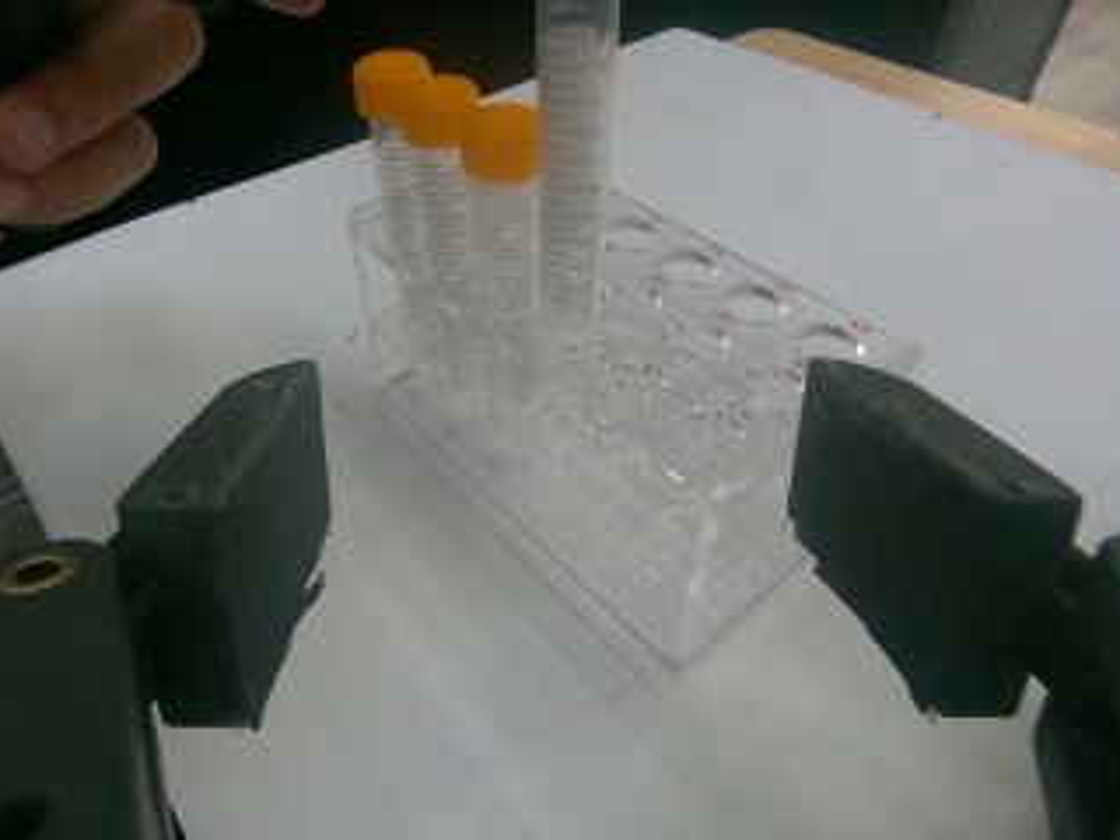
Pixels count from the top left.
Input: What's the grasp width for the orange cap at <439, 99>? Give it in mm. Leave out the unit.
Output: 17
